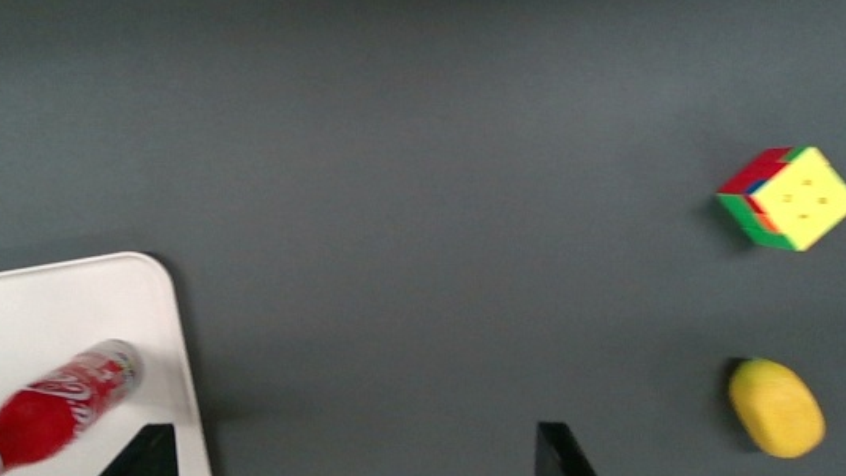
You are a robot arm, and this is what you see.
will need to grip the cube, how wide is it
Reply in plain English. About 7.8 centimeters across.
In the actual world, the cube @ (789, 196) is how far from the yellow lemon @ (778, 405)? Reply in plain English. Approximately 16.1 centimeters.
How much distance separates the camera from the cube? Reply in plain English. About 44.2 centimeters from the camera.
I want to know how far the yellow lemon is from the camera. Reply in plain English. Its depth is about 46.4 centimeters.
